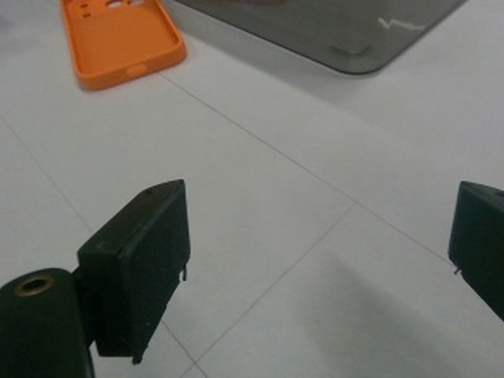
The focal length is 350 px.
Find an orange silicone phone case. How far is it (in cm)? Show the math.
Location: (126, 44)
Edges: (70, 42), (169, 21)
Size in pixels = sqrt((169 - 70)^2 + (42 - 21)^2) = 101 px
True size: about 7.8 cm
Depth = focal length * true size / size in pixels = 350 * 7.8 / 101 = 27.0 cm
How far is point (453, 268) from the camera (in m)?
0.14
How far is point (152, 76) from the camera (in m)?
0.24
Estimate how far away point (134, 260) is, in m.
0.07
